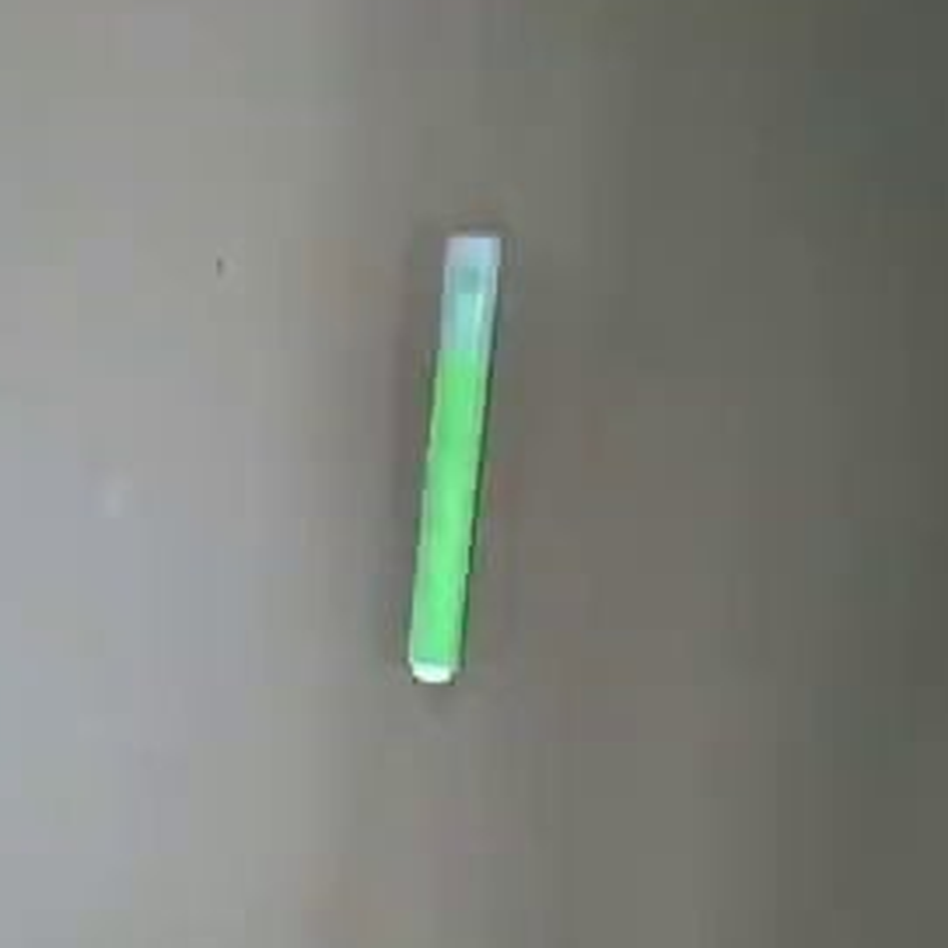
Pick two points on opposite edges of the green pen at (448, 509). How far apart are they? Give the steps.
Actual size ≈ 13.5 cm
Edge pixels: (432, 684), (476, 231)
Size in the image = √((476 - 432)² + (684 - 231)²) = 455 px
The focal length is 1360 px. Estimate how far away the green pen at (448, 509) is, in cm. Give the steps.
Distance = focal length × actual size / size in the image = 1360 × 13.5 / 455 = 40.4 cm
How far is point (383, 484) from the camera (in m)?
0.41
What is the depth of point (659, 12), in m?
0.38
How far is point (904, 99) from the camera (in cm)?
38.2
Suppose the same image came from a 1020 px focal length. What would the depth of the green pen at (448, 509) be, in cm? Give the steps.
Distance = focal length × actual size / size in the image = 1020 × 13.5 / 455 = 30.3 cm
